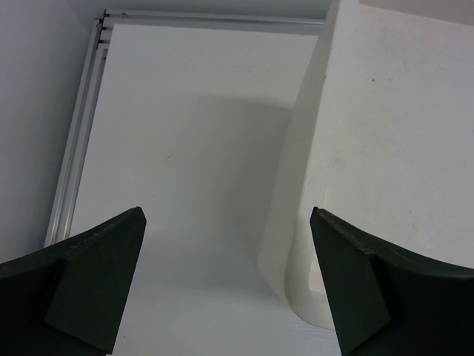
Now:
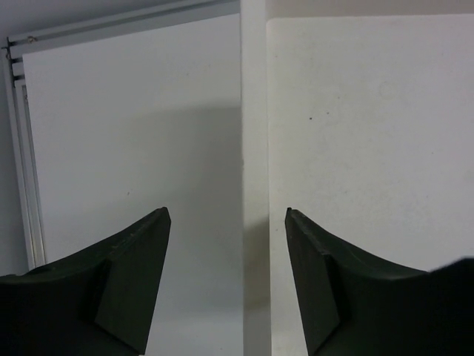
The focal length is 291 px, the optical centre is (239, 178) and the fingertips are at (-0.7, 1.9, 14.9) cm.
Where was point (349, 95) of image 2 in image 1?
[409, 70]
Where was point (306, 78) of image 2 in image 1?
[376, 51]
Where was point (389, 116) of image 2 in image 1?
[440, 93]
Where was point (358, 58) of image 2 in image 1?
[421, 45]
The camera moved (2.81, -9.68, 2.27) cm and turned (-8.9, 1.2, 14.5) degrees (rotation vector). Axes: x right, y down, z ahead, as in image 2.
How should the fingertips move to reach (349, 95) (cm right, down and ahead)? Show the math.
Match in image 1: (409, 70)
Lens distortion: small
Corrected for the turn = (409, 70) rotated by (8.9, -1.2, -14.5) degrees = (375, -26)
Disparity in y = -26 − 95 = -121 px
Pixels from centre = -26 − 178 = -204 px
Depth = (focal length × move down − pixels from centre × move ahead) ÷ disparity = (291 × (-9.68) − (-204) × 2.27) ÷ (-121) = (-2816.88 − (-463.08)) ÷ (-121) = -2353.8 ÷ (-121) = 19.5 cm
Right of the camera = (x − centre x) × depth ÷ focal length = (349 − 239) × 19.5 ÷ 291 = 7.4 cm
Down from the camera = (y − centre y) × depth ÷ focal length = (95 − 178) × 19.5 ÷ 291 = -5.6 cm
From the fingertips = (right, down, depth) − fingertips = (7.4, -5.6, 19.5) − (-0.7, 1.9, 14.9) = (8.1, -7.5, 4.6) cm
If I closed now, would that point be between the fingertips? no
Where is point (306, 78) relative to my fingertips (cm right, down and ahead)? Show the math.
Match in image 1: (376, 51)
Lens distortion: small
Corrected for the turn = (376, 51) rotated by (8.9, -1.2, -14.5) degrees = (336, -39)
Disparity in y = -39 − 78 = -117 px
Pixels from centre = -39 − 178 = -217 px
Depth = (focal length × move down − pixels from centre × move ahead) ÷ disparity = (291 × (-9.68) − (-217) × 2.27) ÷ (-117) = (-2816.88 − (-492.59)) ÷ (-117) = -2324.29 ÷ (-117) = 19.9 cm
Right of the camera = (x − centre x) × depth ÷ focal length = (306 − 239) × 19.9 ÷ 291 = 4.6 cm
Down from the camera = (y − centre y) × depth ÷ focal length = (78 − 178) × 19.9 ÷ 291 = -6.8 cm
From the fingertips = (right, down, depth) − fingertips = (4.6, -6.8, 19.9) − (-0.7, 1.9, 14.9) = (5.3, -8.7, 5.0) cm
If I closed now, would that point be between the fingertips? no
